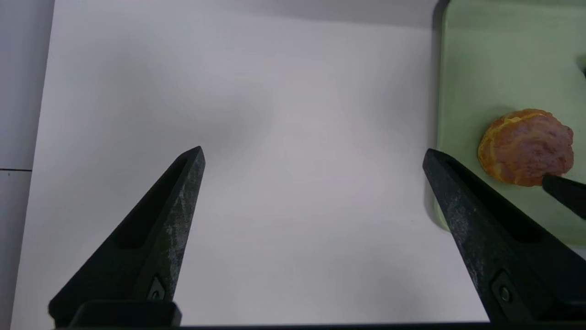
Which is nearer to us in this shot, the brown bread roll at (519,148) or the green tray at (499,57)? The brown bread roll
